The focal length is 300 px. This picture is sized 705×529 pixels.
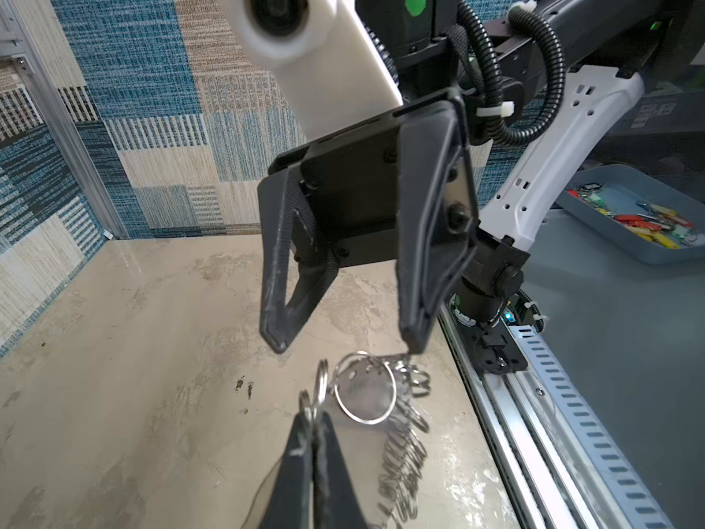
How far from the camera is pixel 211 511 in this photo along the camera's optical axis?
0.301m

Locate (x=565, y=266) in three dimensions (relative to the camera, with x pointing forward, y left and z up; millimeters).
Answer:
(605, -386, -3)

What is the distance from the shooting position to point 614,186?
0.787 m

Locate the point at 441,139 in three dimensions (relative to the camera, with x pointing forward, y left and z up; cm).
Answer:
(11.8, -3.3, 4.5)

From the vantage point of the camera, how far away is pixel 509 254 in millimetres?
407

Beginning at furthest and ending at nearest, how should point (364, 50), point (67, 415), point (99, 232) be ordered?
point (99, 232), point (67, 415), point (364, 50)

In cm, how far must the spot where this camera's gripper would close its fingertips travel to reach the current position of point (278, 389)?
34.0

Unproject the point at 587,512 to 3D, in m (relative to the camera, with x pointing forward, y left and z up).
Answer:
(0.337, -0.229, -0.230)

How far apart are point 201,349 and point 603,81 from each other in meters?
0.597

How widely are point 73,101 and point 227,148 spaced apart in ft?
0.986

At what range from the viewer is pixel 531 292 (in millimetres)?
558

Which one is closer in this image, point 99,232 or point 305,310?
point 305,310

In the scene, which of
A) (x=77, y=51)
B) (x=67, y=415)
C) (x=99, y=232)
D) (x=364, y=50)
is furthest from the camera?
(x=99, y=232)

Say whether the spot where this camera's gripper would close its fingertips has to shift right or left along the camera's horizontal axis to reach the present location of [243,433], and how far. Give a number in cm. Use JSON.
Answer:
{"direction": "left", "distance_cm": 12.4}

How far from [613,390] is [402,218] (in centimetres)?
47.9

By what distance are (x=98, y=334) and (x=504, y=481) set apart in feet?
2.003

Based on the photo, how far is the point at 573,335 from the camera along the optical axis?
496mm

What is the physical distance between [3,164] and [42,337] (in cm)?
28.9

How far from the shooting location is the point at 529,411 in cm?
40.8

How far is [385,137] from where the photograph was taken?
134mm

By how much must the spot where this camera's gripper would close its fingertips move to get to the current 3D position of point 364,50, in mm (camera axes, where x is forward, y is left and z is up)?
(27, -17, 132)

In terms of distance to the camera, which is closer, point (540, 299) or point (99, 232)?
point (540, 299)

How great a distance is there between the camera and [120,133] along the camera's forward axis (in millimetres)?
548

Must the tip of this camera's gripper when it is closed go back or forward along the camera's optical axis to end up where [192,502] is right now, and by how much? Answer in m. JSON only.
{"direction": "forward", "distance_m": 0.209}

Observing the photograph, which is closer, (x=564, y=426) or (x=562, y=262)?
(x=564, y=426)

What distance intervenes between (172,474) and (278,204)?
35.7 cm

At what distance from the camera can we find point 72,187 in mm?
560
